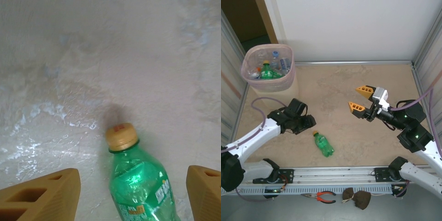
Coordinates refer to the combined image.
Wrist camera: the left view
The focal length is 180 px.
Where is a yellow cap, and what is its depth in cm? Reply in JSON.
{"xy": [122, 137], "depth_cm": 16.5}
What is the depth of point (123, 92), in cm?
18.8
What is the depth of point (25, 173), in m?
0.17
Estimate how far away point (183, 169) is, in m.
0.25
